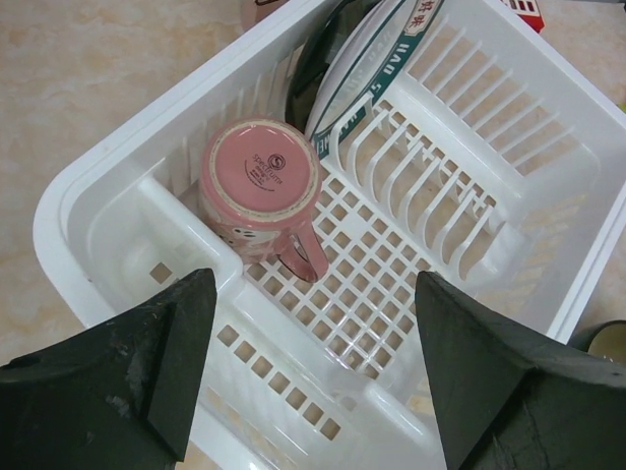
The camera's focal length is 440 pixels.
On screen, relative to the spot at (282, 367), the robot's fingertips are higher.
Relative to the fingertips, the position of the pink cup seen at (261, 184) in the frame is higher.
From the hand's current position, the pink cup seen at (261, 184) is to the left.
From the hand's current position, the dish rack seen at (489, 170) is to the right.
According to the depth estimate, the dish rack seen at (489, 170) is 50 cm from the camera.
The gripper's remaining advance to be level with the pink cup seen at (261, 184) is 14 cm.
